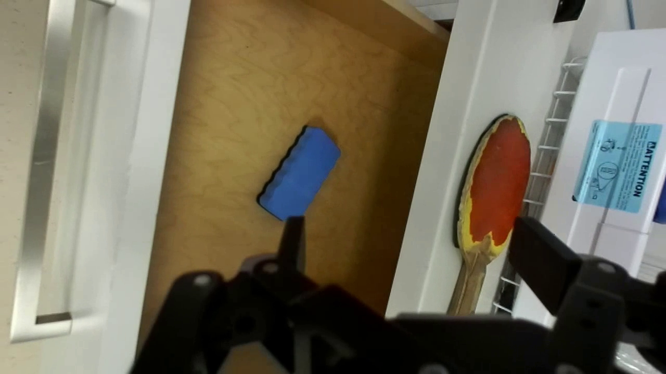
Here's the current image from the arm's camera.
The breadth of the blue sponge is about 5.4 cm.
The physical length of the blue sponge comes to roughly 11.0 cm.
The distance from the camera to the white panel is 43.2 cm.
